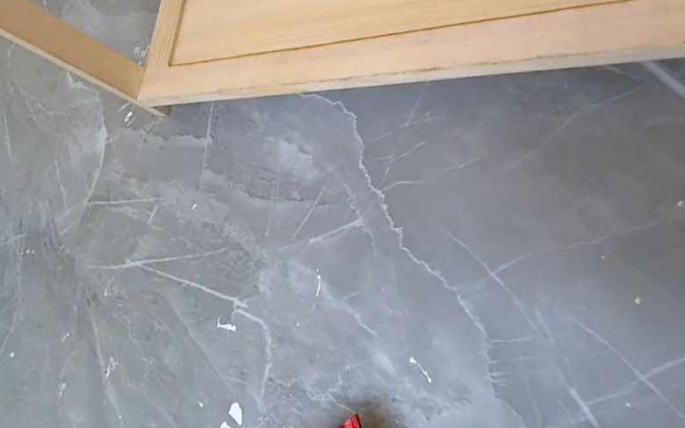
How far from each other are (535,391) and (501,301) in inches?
1.28

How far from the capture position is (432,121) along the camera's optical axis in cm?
27.1

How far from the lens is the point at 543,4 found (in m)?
0.234

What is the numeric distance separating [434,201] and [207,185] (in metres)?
0.138

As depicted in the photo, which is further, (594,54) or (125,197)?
(125,197)

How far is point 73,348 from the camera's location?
35.7cm

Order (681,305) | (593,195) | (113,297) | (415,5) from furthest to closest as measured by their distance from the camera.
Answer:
1. (113,297)
2. (415,5)
3. (593,195)
4. (681,305)

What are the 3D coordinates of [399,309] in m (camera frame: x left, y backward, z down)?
(-0.024, -0.258, 0.037)

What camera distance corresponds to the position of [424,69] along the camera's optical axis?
251 millimetres

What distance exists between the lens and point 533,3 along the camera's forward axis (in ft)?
0.776

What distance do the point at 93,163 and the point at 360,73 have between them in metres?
0.220

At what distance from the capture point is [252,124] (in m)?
0.327

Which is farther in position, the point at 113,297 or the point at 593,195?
the point at 113,297

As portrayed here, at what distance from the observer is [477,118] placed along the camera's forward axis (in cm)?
26.0

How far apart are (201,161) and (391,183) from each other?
126mm

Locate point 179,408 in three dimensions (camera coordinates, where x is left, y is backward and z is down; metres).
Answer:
(0.084, -0.305, 0.092)

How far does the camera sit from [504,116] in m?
0.254

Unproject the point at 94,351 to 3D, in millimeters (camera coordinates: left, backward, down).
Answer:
(147, -347, 75)

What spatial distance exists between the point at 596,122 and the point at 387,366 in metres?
0.125

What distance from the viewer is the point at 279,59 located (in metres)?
0.296

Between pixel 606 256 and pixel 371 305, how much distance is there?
0.096m

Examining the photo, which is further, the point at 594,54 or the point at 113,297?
the point at 113,297

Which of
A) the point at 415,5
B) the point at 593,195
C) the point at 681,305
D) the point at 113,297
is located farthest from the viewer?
the point at 113,297
